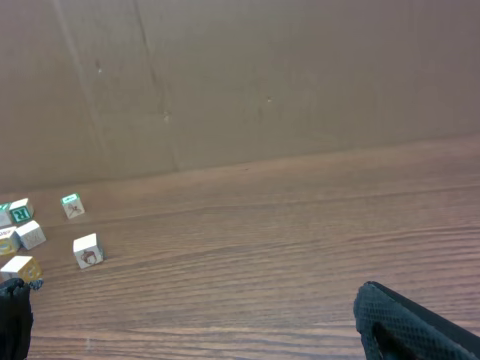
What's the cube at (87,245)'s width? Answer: To fit around the cube at (87,245), the fingers should spread 3.6 centimeters.
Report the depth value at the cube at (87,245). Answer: From the viewpoint of this photo, the cube at (87,245) is 42.0 centimeters away.
